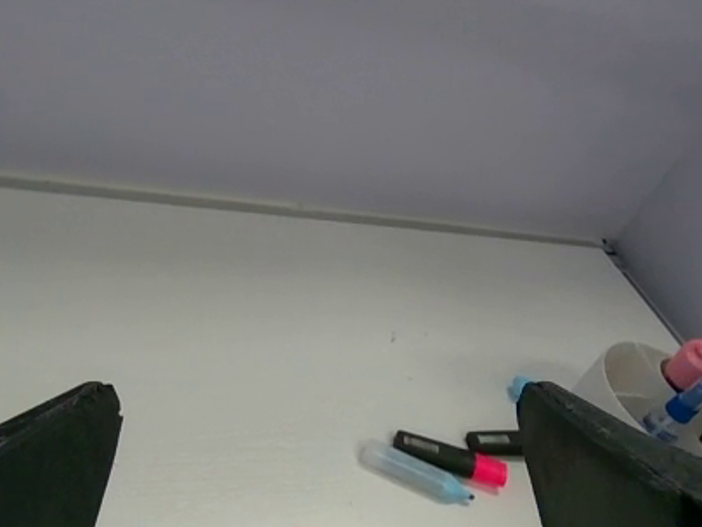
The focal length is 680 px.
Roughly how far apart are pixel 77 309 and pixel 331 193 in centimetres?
36.8

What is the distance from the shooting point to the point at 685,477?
0.087m

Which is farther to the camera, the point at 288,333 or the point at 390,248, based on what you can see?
the point at 390,248

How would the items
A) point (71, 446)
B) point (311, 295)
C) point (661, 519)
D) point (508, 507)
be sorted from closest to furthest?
point (661, 519) < point (71, 446) < point (508, 507) < point (311, 295)

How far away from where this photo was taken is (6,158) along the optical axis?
686 mm

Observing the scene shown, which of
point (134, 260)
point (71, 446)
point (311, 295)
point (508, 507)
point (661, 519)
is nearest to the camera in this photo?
point (661, 519)

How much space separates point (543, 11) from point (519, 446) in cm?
47.5

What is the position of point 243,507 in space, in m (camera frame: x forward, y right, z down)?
(0.488, -0.080, 0.180)

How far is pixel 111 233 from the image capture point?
26.23 inches

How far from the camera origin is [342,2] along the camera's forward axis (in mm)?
694

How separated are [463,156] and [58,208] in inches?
19.15

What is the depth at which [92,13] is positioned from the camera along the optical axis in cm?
62.4

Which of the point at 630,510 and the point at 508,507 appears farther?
the point at 508,507

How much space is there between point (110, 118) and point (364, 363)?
0.355 metres

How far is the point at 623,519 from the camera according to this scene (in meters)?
0.095

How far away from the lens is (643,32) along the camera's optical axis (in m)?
0.835

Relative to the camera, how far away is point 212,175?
2.551 feet

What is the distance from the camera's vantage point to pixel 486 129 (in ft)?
2.820

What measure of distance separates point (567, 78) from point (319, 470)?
1.884 feet

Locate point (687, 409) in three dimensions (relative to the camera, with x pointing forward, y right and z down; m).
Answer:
(0.592, 0.298, 0.130)

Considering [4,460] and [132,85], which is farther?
[132,85]

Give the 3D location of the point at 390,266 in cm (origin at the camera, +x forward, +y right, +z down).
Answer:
(79.7, 4.6, 0.4)

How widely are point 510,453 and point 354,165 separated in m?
0.388
